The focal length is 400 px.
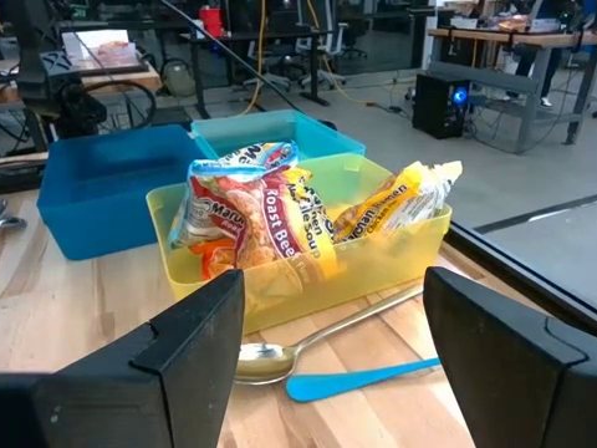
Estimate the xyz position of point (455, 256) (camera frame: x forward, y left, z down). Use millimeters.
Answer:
(409, -161, 33)

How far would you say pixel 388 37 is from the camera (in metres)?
5.175

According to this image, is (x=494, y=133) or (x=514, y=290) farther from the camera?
(x=494, y=133)

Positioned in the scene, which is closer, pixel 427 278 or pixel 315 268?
pixel 427 278

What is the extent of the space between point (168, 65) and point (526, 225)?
3582 millimetres

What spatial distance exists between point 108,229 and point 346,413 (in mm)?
304

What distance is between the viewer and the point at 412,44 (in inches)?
207.42

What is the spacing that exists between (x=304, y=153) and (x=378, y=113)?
11.550 ft

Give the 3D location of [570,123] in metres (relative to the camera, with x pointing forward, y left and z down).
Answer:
(3.167, -2.175, -0.801)

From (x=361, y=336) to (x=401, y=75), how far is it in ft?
17.783

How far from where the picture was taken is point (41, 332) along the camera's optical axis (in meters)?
0.340

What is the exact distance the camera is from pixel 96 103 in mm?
607

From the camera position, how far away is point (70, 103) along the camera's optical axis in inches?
22.30

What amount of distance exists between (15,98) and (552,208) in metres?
2.544

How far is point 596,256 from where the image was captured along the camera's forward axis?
1.789 metres

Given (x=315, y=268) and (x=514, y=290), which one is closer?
(x=315, y=268)

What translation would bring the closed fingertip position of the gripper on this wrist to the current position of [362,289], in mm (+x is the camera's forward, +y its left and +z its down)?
(244, -44, 39)

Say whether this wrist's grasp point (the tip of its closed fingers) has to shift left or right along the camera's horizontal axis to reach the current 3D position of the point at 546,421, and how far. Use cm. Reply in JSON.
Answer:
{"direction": "right", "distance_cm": 2.6}

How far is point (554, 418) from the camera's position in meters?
0.060

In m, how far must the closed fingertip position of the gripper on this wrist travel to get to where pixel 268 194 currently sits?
0.207

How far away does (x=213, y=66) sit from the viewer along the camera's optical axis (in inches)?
185.31

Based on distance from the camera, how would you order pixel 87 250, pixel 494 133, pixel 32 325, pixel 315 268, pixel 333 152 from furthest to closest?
pixel 494 133 → pixel 333 152 → pixel 87 250 → pixel 32 325 → pixel 315 268

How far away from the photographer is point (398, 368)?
289 millimetres

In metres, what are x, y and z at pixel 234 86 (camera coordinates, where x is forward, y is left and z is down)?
(4.829, 0.759, -1.640)

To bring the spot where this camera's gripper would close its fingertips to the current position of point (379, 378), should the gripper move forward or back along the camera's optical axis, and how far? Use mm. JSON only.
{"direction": "forward", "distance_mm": 174}

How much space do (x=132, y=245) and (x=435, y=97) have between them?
3179 millimetres

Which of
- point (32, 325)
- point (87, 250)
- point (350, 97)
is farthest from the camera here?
point (350, 97)
